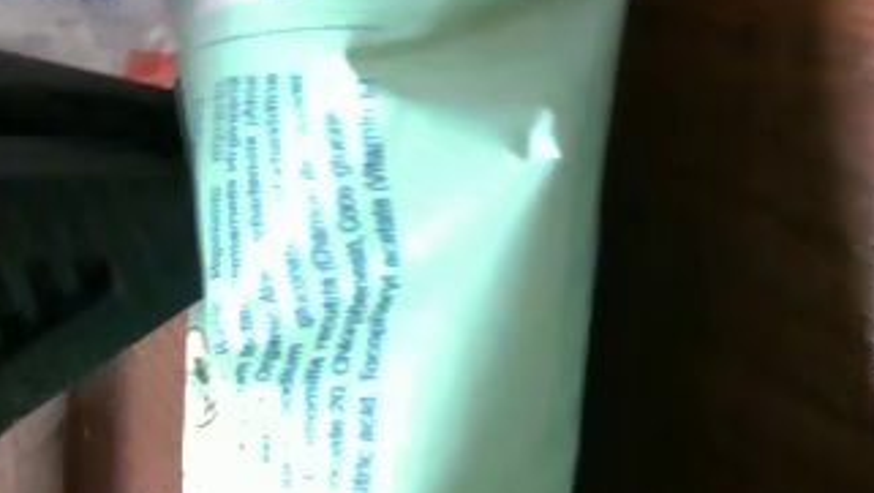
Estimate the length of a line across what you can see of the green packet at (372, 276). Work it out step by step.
Actual size ≈ 3.1 cm
Opposite edges: (205, 276), (592, 276)
Size in pixels = 592 - 205 = 387 px
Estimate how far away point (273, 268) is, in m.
0.065
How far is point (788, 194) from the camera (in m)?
0.068
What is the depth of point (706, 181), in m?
0.074
